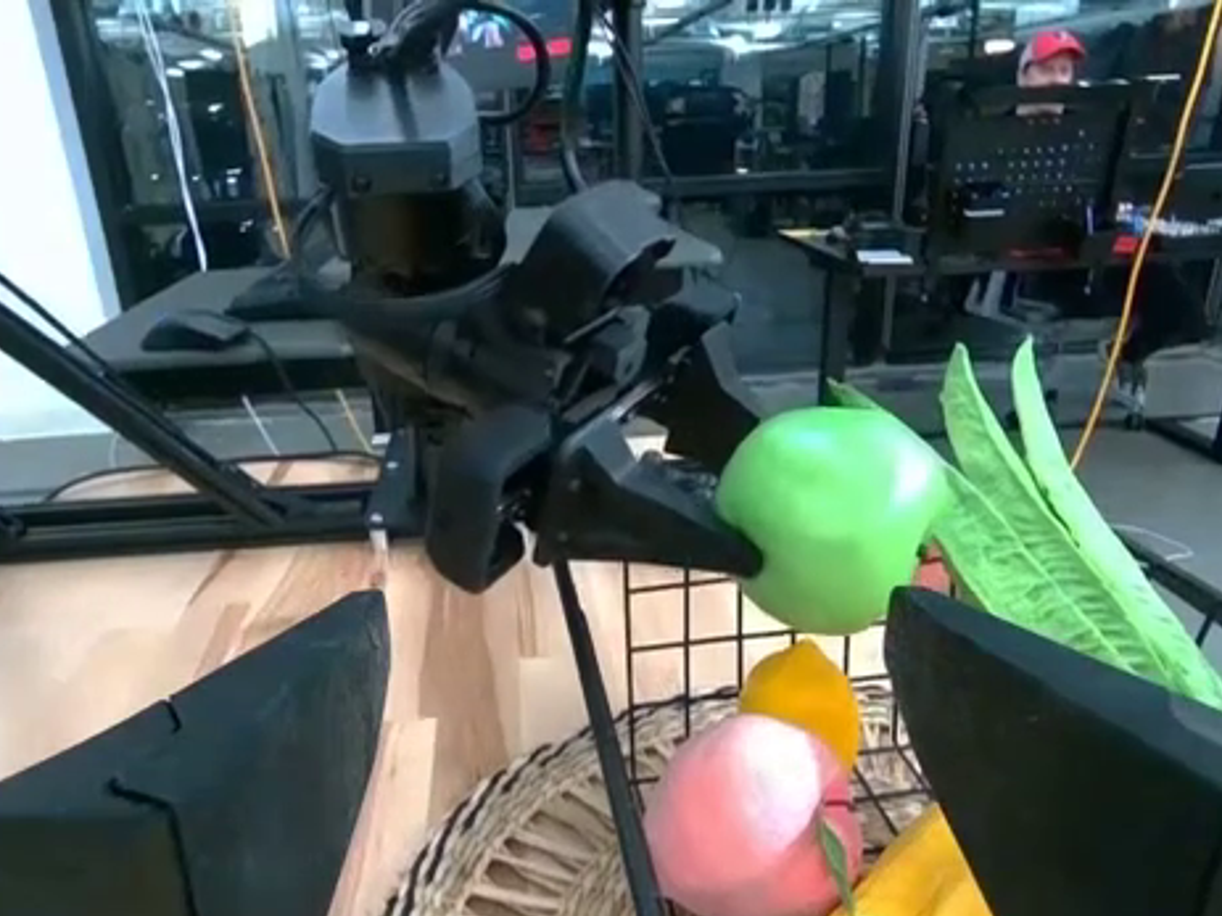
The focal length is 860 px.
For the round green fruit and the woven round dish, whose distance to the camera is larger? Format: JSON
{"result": "woven round dish"}
